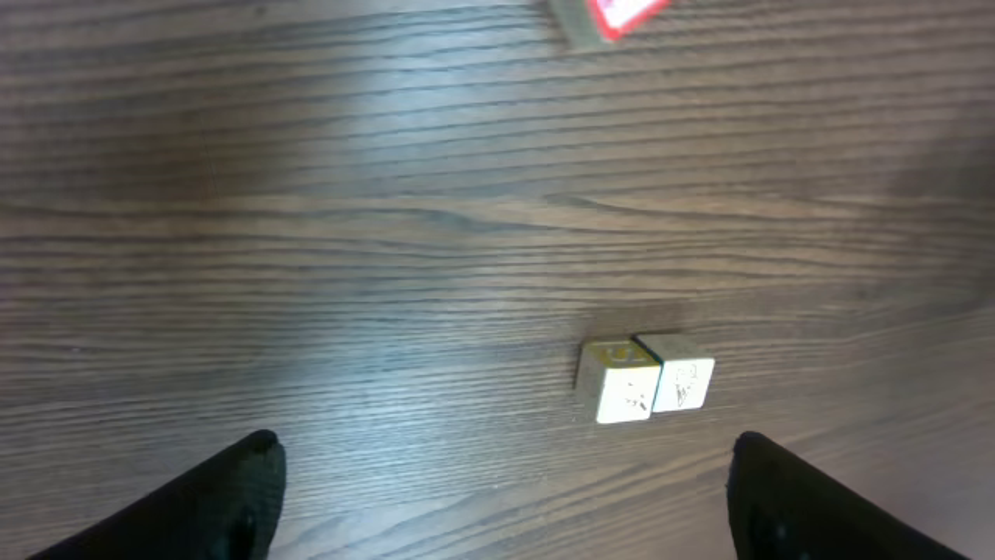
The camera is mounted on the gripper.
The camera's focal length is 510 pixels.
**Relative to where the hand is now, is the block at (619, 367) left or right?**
right

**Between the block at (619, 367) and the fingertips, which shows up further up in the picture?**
the block at (619, 367)

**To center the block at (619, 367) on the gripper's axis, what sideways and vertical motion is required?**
right 2.3 inches, then down 2.8 inches

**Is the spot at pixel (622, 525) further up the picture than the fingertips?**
no

